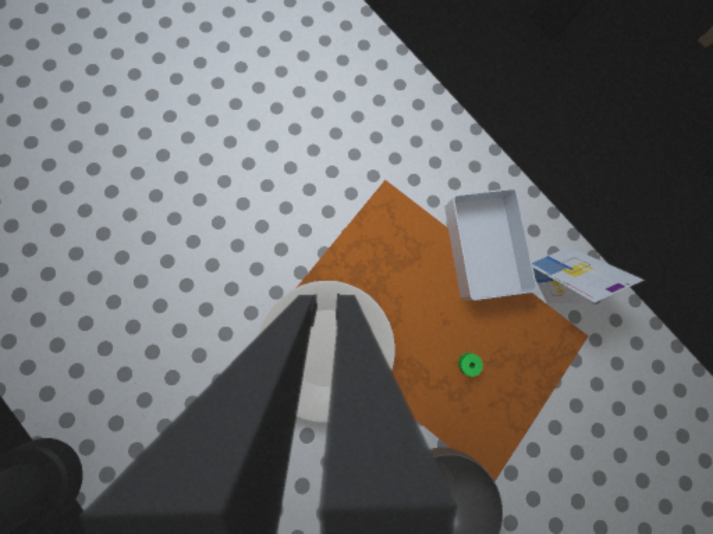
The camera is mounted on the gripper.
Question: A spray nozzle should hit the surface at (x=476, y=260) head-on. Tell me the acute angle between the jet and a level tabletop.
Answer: Around 90°

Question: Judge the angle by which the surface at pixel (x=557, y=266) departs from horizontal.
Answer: Around 54°

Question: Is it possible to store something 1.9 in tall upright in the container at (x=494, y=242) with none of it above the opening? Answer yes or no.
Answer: No

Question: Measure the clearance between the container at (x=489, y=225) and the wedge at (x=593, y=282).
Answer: Around 0.6 in

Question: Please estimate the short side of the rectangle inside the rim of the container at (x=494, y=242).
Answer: Around 3.1 in

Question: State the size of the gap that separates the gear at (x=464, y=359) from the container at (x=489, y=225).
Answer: Around 2.5 in

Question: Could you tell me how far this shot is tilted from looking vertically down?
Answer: Around 8°

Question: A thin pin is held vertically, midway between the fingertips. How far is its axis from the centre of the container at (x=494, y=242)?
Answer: Around 8.2 in

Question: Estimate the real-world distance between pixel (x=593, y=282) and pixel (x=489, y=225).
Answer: Around 5.2 in

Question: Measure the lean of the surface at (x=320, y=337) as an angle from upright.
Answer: Around 90°

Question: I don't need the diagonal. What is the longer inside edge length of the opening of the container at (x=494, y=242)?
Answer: Around 5.0 in

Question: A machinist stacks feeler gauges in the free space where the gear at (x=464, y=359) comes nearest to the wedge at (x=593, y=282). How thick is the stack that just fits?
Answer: Around 4.7 in

